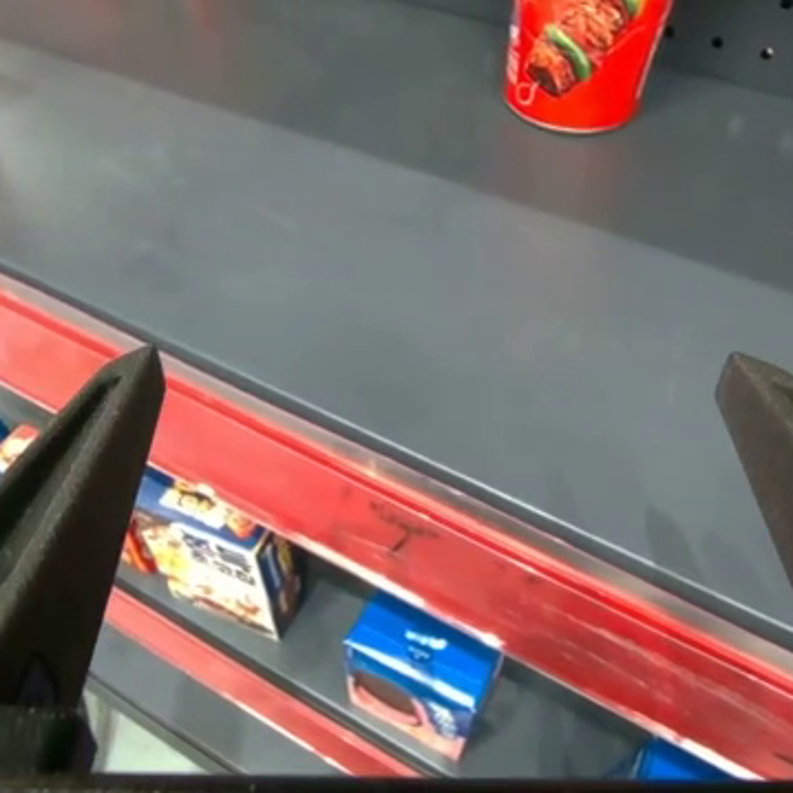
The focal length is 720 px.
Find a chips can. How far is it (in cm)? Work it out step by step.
Position in the image: (582, 38)
Endpoints: (506, 65), (648, 65)
Span in pixels = 648 − 506 = 142 px
Physical span ≈ 7.0 cm
Distance from the camera = focal length × physical span ÷ span in pixels = 720 × 7.0 ÷ 142 = 35.5 cm
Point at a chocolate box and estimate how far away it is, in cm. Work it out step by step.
Position in the image: (425, 670)
Endpoints: (348, 640), (480, 707)
Span in pixels = √((480 − 348)² + (707 − 640)²) = 148 px
Physical span ≈ 9.8 cm
Distance from the camera = focal length × physical span ÷ span in pixels = 720 × 9.8 ÷ 148 = 47.7 cm
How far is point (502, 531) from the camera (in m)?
0.256
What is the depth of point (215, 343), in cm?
28.6
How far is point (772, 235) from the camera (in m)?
0.344
